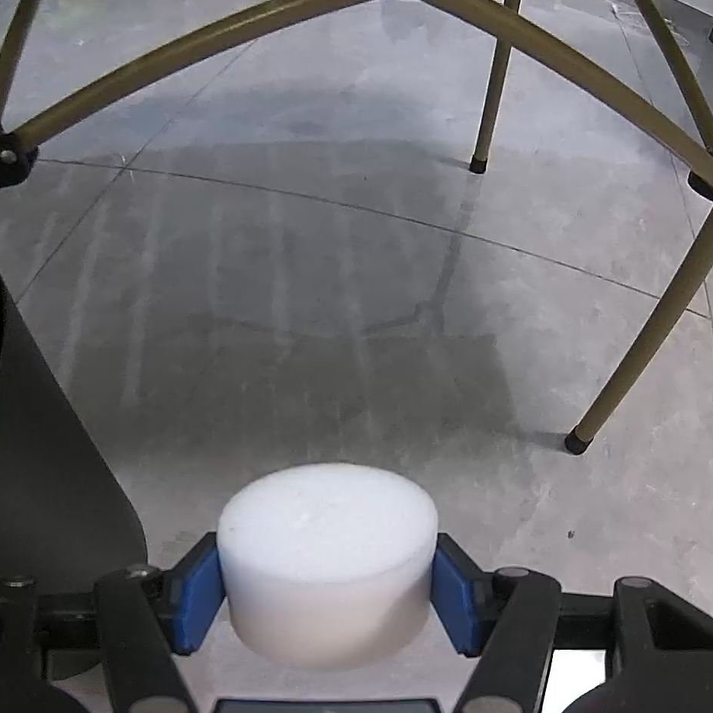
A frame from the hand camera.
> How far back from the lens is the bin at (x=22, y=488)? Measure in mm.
216
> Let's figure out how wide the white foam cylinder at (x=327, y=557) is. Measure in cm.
4.5
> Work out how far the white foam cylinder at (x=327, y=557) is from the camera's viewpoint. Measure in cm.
11.2
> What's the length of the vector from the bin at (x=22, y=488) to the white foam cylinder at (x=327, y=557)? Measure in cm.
16.8
